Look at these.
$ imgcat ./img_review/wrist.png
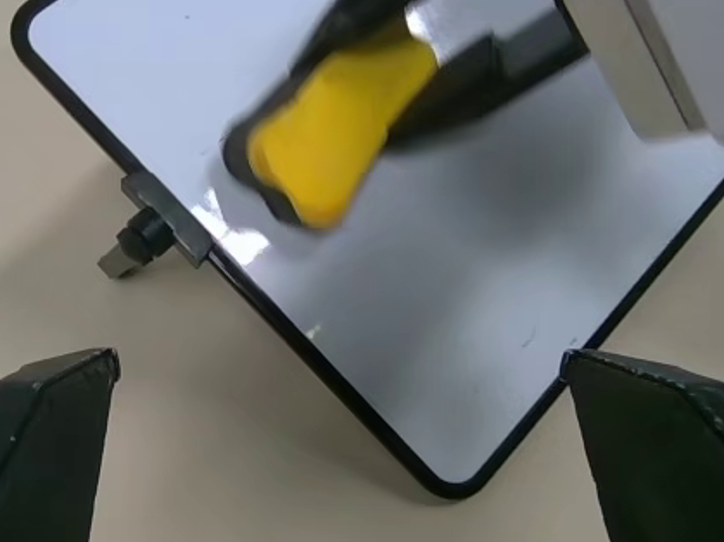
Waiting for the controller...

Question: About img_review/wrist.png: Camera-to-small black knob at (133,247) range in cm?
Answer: 18.8 centimeters

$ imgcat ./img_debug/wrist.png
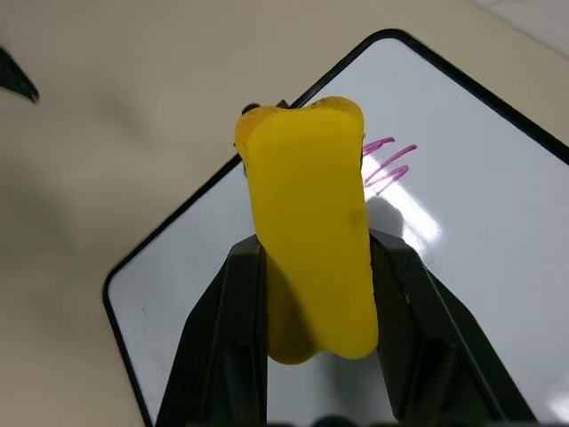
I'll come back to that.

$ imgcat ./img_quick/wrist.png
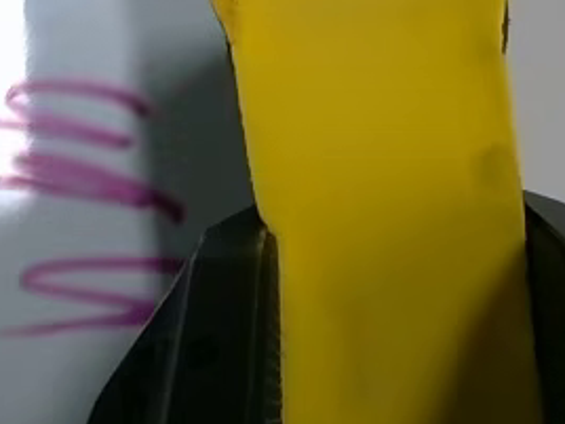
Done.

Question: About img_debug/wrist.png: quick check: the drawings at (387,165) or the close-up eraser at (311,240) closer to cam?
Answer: the close-up eraser

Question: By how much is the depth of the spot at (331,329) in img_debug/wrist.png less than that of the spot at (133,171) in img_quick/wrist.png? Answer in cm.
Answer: 3.8 centimeters

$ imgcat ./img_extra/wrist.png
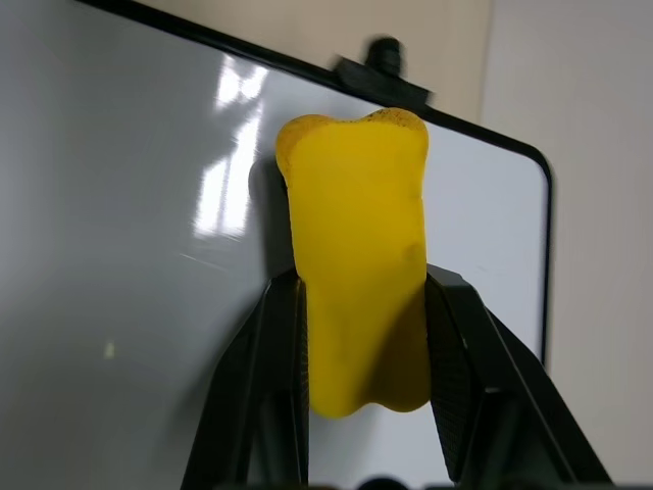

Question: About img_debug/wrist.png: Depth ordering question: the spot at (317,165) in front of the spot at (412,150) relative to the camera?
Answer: yes

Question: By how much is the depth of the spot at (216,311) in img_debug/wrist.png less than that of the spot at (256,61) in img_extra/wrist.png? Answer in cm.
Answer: 3.3 centimeters

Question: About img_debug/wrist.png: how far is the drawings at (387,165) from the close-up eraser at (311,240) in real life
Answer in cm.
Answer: 7.5 centimeters

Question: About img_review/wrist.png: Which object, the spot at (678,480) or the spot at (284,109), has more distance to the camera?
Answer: the spot at (284,109)

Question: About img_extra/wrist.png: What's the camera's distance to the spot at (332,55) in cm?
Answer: 11.4 centimeters

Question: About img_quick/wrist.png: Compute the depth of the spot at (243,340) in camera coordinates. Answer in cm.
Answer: 7.2 centimeters

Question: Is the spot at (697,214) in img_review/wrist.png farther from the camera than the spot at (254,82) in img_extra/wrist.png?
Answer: yes

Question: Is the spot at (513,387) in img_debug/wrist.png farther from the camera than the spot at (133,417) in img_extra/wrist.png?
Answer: no

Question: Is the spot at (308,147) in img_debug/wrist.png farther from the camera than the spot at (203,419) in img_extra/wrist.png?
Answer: yes

